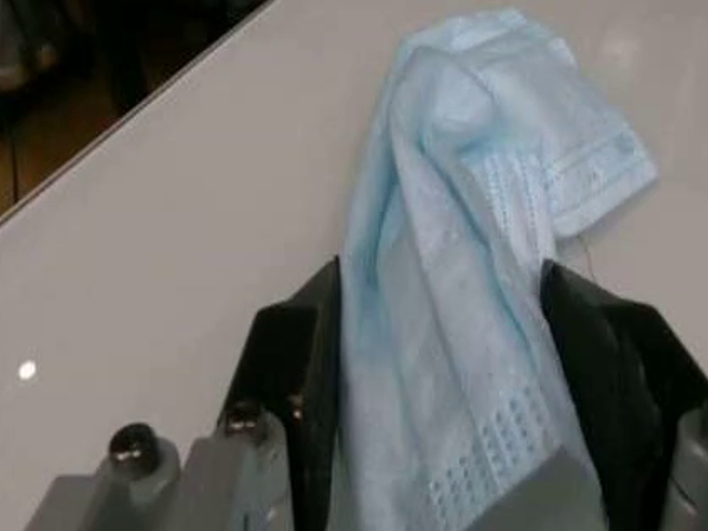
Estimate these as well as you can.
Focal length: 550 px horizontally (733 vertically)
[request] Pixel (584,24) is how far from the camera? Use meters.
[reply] Looks like 0.208 meters.
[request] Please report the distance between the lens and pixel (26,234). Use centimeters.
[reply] I'd say 16.7 centimeters.
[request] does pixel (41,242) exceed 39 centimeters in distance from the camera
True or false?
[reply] false
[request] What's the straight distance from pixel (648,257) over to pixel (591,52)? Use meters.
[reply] 0.083 meters
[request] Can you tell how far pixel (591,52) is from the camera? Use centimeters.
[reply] Pixel (591,52) sits about 19.5 centimeters away.
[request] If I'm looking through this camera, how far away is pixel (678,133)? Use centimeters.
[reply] Close to 16.3 centimeters.
